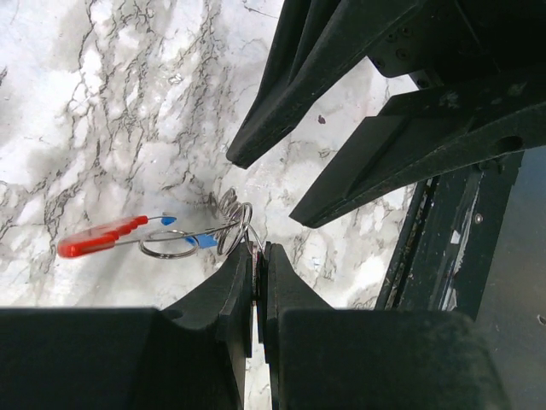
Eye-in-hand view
Of the two, the point at (266, 117) and the point at (447, 225), the farther is the point at (447, 225).
From the viewpoint, the point at (344, 136) is farther than the point at (23, 18) by approximately 11 centimeters.
Seen from the camera, the point at (60, 92) lies at a depth of 25 centimeters.
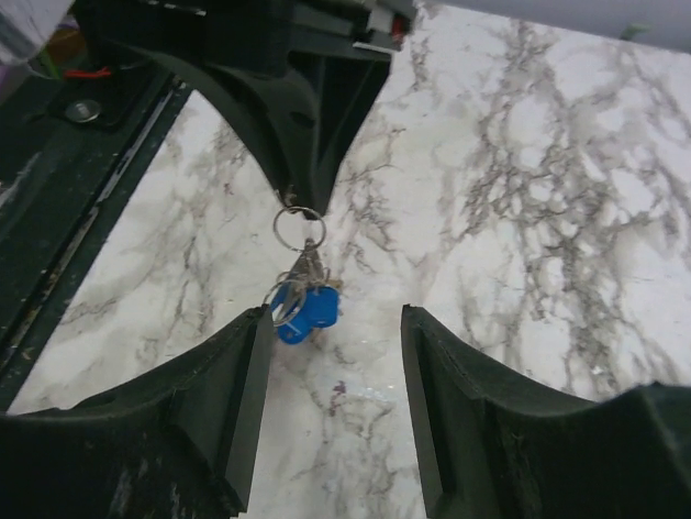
Of the two, the point at (617, 290) and the point at (37, 352), the farther is the point at (617, 290).
From the viewpoint, the point at (476, 31) is farther than the point at (58, 256) by approximately 19 centimeters.
Seen from the camera, the point at (645, 59) lies at a depth of 54 centimeters.
